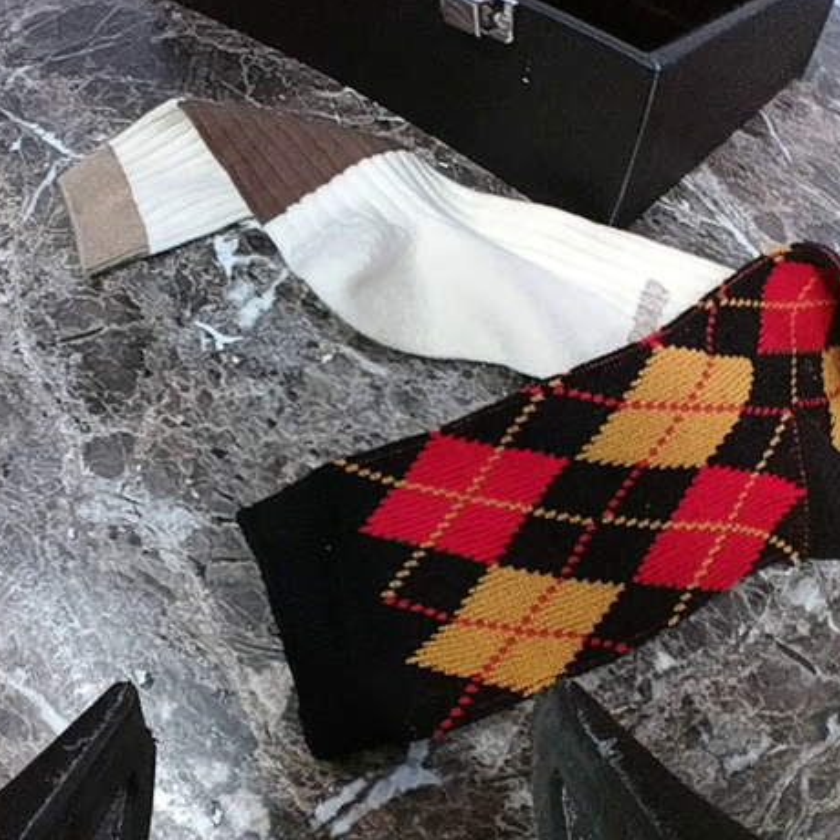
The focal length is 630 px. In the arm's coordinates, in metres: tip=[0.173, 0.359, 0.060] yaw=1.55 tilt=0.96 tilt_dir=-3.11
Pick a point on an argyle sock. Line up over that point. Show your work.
Argyle sock: at (470, 565)
Spot straight below the gripper: (356, 721)
Gap right in the image ≈ 0.028 m
Gap up in the image ≈ 0.038 m
Image right, in the arm's axes = (cos(yaw), sin(yaw)) = (cos(1.55), sin(1.55)) = (0.021, 1.000)
Image up, in the arm's axes = (-sin(yaw), cos(yaw)) = (-1.000, 0.021)
Move = gap right × image right + gap up × image up = 0.028 × (0.021, 1.000) + 0.038 × (-1.000, 0.021) = (-0.037, 0.029) m
Target = tip + move = (0.173, 0.359) + (-0.037, 0.029) = (0.136, 0.388) m
Length of the move = √((-0.037)² + 0.029²) = 0.047 m
Lined up before the move (within 0.02 m)? 0.047 ≥ 0.02, so no
